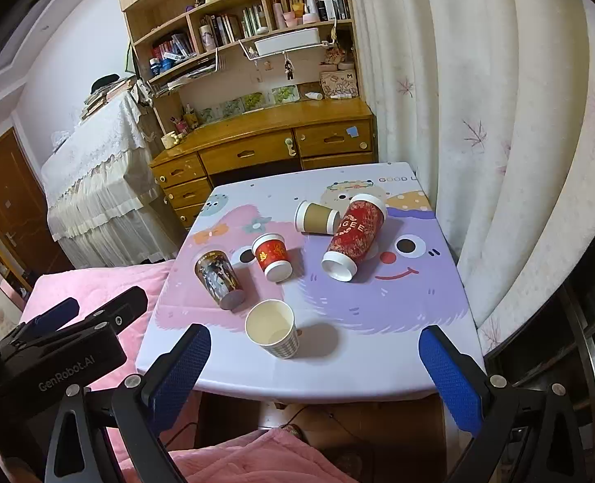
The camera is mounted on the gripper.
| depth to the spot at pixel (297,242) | 68.3 centimetres. |
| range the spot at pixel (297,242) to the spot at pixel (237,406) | 99.1 centimetres. |
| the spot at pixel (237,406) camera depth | 108.2 centimetres. |
